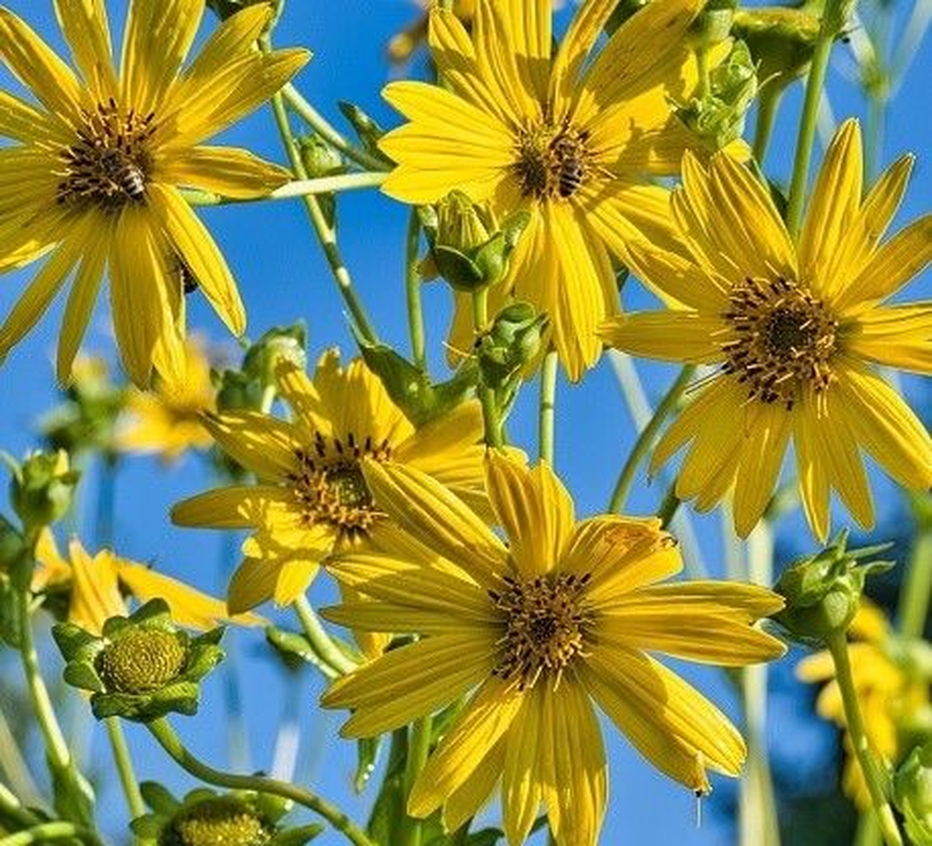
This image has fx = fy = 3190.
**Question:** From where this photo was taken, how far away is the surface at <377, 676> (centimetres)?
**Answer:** Somewhere near 48.9 cm.

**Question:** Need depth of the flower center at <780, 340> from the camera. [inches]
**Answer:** Roughly 20.1 in.

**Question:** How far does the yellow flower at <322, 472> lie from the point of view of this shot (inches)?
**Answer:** Around 21.2 in.

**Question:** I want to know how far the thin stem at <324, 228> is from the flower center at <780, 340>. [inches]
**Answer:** About 3.1 in, straight-line.

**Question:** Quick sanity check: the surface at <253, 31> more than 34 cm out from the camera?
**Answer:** yes

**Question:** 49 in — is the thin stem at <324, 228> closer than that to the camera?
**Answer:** yes

